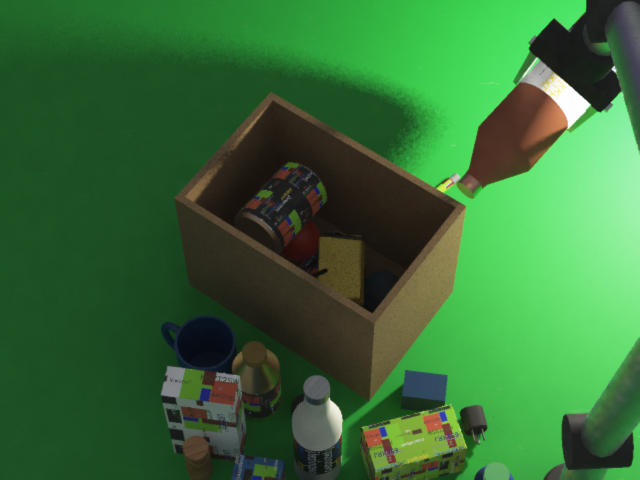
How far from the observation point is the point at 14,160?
2.038m

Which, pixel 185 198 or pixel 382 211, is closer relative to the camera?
pixel 185 198

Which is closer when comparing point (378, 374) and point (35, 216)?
point (378, 374)

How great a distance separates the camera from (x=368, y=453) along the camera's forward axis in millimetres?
1736

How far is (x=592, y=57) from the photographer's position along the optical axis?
158.3cm

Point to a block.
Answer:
(423, 391)

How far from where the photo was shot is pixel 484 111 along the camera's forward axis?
2.080 m

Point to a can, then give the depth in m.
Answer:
(282, 206), 1.784 m

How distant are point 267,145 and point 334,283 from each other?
8.36 inches

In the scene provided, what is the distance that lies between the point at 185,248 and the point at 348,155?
247mm

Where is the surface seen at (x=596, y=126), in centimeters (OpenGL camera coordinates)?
(40.5, 16.6, -206.5)

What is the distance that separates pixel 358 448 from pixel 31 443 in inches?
16.55

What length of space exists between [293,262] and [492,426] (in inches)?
14.00

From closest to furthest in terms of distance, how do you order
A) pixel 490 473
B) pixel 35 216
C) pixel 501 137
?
pixel 490 473 < pixel 501 137 < pixel 35 216

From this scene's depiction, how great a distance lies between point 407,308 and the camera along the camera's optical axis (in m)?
1.753

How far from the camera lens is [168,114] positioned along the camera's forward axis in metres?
2.079

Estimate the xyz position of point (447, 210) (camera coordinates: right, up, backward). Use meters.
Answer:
(0.158, 0.037, -1.753)

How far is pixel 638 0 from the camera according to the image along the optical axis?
1491mm

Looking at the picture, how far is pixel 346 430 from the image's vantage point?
1.821 m
